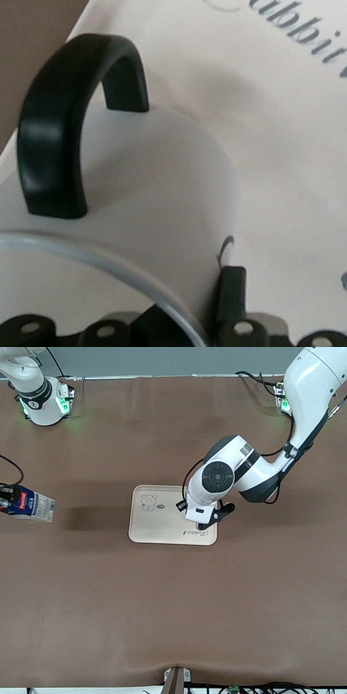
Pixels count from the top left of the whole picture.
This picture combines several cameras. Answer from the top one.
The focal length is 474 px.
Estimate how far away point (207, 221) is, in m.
0.153
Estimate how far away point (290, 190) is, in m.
0.244
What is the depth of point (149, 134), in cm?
16.3
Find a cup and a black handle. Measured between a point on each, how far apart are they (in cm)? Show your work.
Cup: pixel (97, 238), depth ≈ 11.9 cm
Black handle: pixel (73, 121), depth ≈ 11.5 cm
Difference across the image ≈ 3.0 cm
Depth difference = 11.9 − 11.5 = 0.4 cm
Total distance = √(difference across the image² + depth difference²) = √(3.0² + 0.4²) = 3.0 cm
